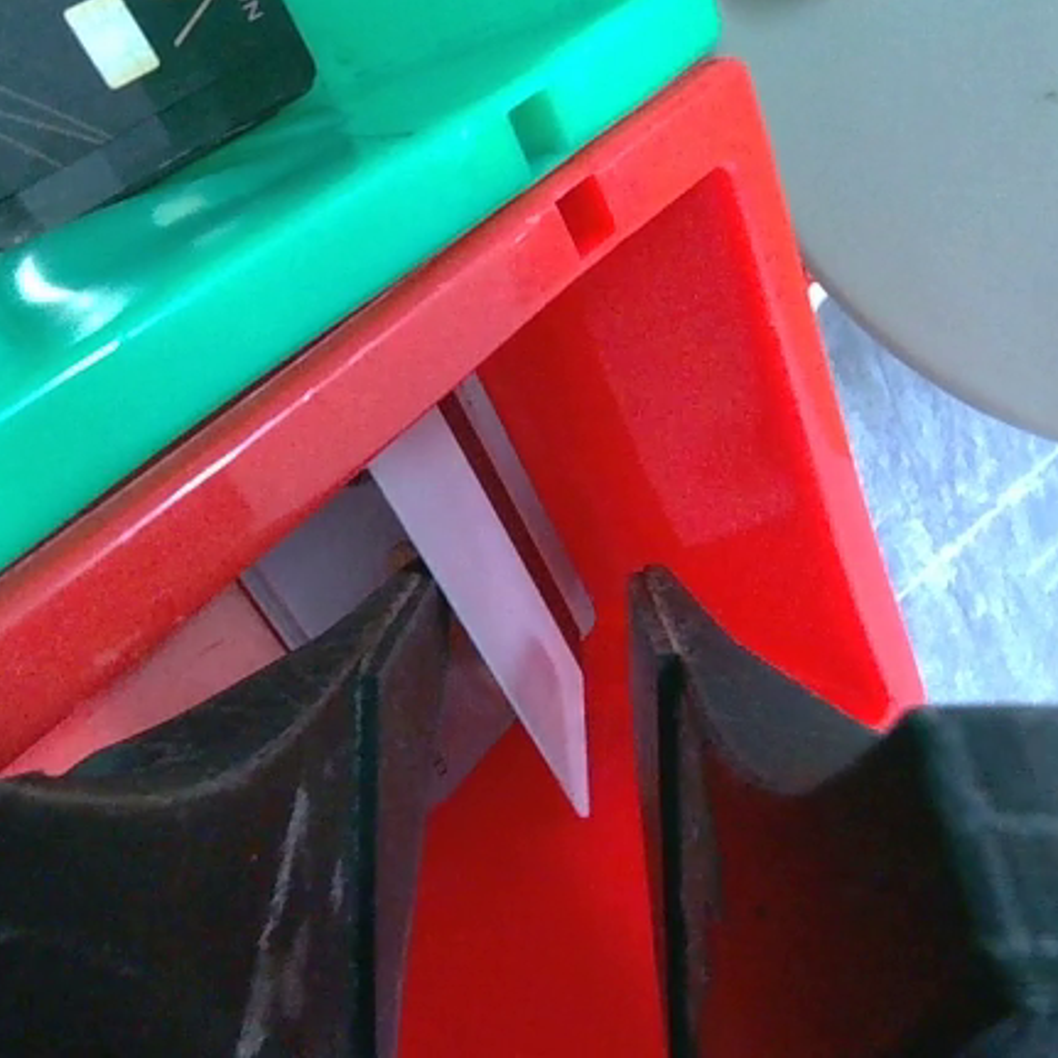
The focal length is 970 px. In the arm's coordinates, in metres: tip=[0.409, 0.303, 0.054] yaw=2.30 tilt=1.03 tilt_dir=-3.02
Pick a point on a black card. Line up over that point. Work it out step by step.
Black card: at (40, 45)
Where the gripper would land: (414, 538)
Error right in the picture ≈ -0.060 m
Error up in the picture ≈ 0.072 m
Picture right, in the arm's axes = (cos(yaw), sin(yaw)) = (cos(2.30), sin(2.30)) = (-0.666, 0.746)
Picture up, in the arm's axes = (-sin(yaw), cos(yaw)) = (-0.746, -0.666)
Move = error right * picture right + error up * picture up = -0.060 * (-0.666, 0.746) + 0.072 * (-0.746, -0.666) = (-0.014, -0.093) m
New position = tip + move = (0.409, 0.303) + (-0.014, -0.093) = (0.395, 0.210) m
Distance to move = sqrt((-0.014)^2 + (-0.093)^2) = 0.094 m
Already lined up (within 0.02 m)? 0.094 >= 0.02, so no
